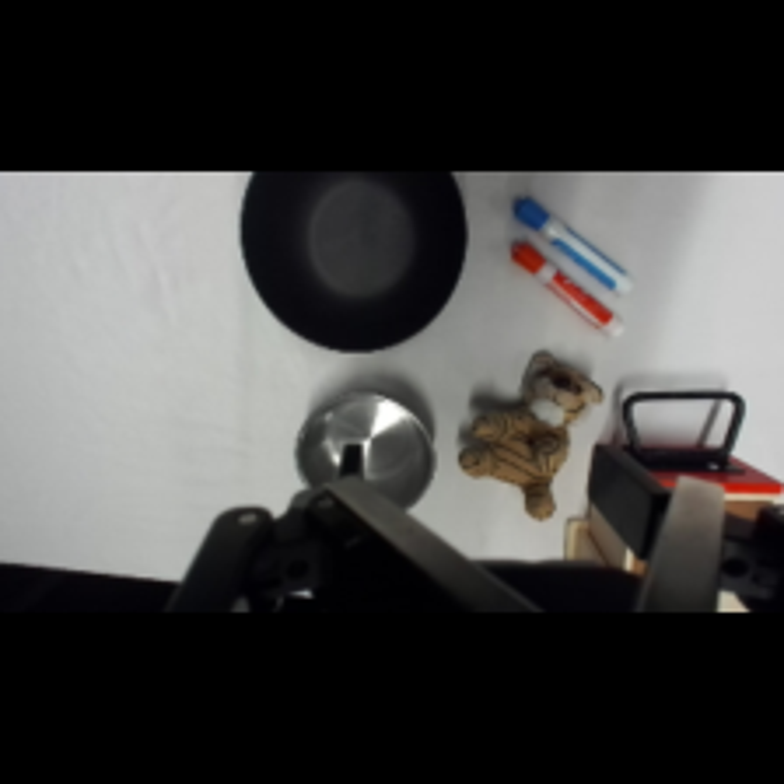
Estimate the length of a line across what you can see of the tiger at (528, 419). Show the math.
True size ≈ 12.6 cm
Endpoints: (502, 482), (553, 359)
Size in pixels = sqrt((553 - 502)^2 + (482 - 359)^2) = 133 px
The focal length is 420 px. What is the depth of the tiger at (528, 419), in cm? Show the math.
Depth = focal length * true size / size in pixels = 420 * 12.6 / 133 = 39.8 cm
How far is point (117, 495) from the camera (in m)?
0.50
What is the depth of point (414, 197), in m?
0.36
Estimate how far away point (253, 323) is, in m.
0.42
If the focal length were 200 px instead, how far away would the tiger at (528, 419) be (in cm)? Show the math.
Depth = focal length * true size / size in pixels = 200 * 12.6 / 133 = 18.9 cm
